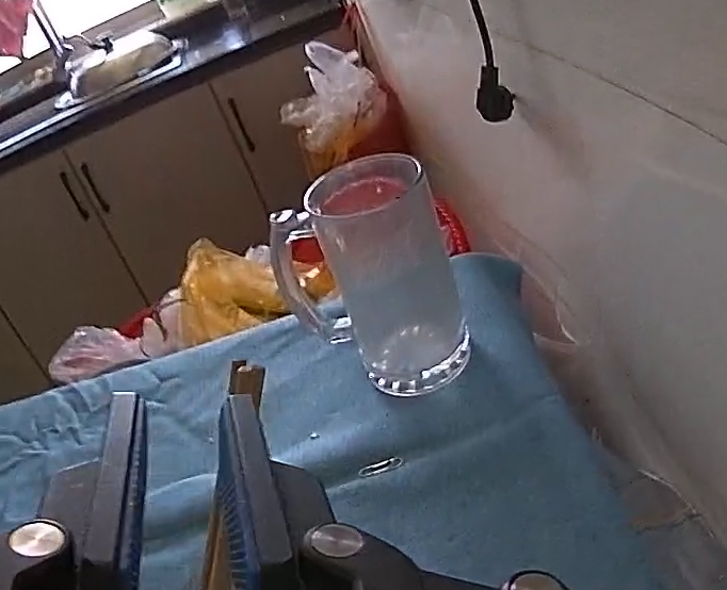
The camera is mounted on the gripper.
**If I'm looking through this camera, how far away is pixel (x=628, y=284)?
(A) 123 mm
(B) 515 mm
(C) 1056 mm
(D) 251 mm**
(B) 515 mm

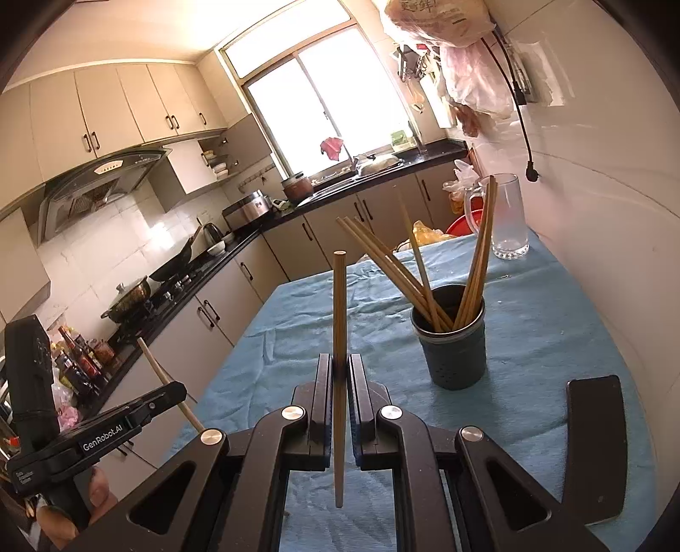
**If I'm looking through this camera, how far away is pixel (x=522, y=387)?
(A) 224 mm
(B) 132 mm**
(A) 224 mm

